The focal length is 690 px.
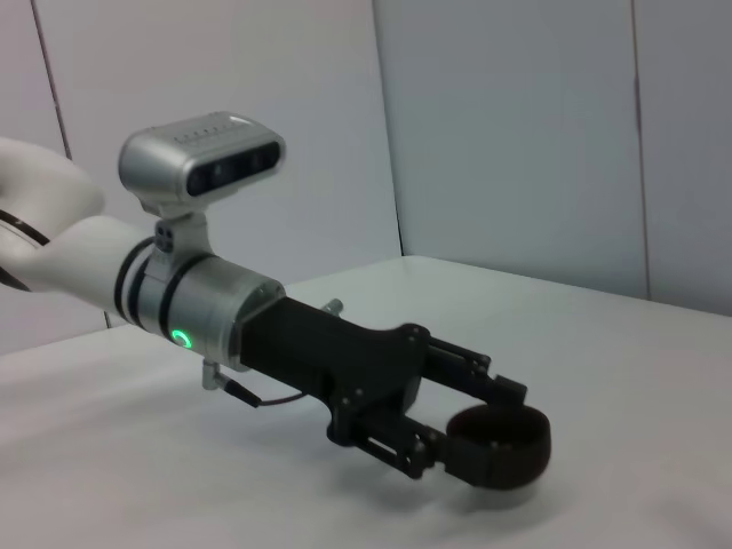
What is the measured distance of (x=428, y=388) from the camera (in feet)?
1.70

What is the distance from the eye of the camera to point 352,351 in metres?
0.36

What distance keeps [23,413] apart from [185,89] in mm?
416

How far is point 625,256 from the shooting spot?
0.69 m

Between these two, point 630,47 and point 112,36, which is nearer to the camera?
point 630,47

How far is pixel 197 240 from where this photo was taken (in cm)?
39.3

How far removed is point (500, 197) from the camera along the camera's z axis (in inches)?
32.12

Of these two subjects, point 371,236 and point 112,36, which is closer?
point 112,36

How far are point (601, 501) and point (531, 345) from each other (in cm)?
23.7

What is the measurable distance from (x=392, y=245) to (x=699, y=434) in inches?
24.76

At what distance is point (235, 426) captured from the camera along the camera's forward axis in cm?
49.7

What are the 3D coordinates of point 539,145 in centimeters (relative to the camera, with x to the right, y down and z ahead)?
(17.7, -13.9, 74.3)

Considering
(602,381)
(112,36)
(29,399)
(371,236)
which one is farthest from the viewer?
(371,236)

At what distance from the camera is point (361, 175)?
0.96m

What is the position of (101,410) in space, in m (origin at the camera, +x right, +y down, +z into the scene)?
(-0.220, 0.108, 0.563)

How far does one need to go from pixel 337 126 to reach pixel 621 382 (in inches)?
22.07

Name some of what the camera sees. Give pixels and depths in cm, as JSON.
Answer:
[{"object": "teacup", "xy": [499, 448], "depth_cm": 33.6}]

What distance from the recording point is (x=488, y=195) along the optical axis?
0.83m
